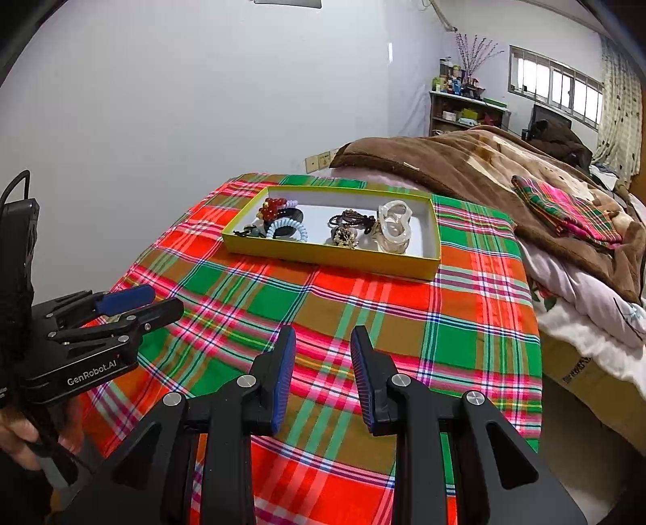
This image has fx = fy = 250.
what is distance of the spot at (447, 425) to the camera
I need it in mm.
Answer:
64 millimetres
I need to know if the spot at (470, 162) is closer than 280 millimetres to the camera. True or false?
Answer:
false
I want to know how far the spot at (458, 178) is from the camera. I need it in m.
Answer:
0.52 metres
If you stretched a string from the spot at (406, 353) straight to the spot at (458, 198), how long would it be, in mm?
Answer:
398 millimetres
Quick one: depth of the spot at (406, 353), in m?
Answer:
0.21 metres
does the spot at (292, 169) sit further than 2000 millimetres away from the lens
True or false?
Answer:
false
